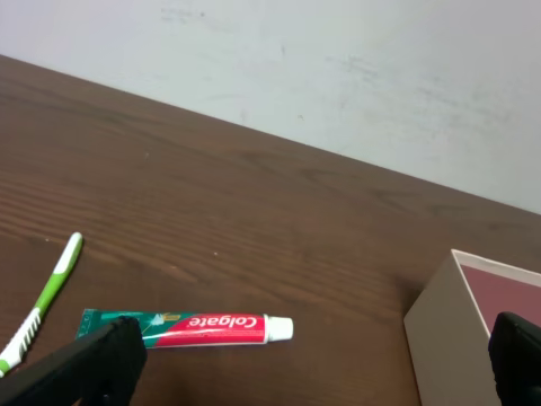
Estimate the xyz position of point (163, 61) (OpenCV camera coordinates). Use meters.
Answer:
(-0.160, -0.215, 0.575)

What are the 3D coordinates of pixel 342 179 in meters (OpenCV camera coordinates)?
(0.108, -0.035, 0.544)

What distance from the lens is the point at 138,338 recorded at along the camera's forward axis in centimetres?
9.8

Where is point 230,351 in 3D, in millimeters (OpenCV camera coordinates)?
(-29, 108, 271)

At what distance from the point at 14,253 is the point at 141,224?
3.84 inches

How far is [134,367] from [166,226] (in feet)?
0.920

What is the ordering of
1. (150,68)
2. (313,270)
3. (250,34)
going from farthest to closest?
(150,68), (250,34), (313,270)

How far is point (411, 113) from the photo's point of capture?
22.43 inches

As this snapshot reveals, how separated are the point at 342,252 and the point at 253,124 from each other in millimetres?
302

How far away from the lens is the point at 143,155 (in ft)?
1.517

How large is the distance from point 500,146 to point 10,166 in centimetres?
67.5

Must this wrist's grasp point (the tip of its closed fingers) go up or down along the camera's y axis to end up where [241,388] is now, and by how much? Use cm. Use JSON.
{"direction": "down", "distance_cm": 9.1}

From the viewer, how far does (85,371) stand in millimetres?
76

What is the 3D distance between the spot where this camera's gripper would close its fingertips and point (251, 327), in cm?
18.1

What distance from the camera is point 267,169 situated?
0.512m

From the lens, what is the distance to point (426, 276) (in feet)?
1.310

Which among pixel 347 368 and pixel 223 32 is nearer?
pixel 347 368

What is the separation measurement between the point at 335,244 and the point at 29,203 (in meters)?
0.297

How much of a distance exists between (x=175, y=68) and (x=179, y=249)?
0.347 m

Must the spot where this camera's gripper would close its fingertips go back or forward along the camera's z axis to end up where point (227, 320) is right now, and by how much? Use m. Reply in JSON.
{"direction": "forward", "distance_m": 0.170}

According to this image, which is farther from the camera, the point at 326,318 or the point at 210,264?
the point at 210,264

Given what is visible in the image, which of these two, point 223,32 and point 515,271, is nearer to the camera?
point 515,271

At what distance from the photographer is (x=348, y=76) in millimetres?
551

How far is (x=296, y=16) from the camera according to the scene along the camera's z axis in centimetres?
51.7

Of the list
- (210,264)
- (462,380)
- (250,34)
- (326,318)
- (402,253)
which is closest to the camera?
(462,380)

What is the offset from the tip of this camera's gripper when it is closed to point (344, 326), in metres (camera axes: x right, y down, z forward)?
(0.056, 0.074, 0.219)

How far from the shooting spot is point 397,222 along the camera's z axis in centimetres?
48.1
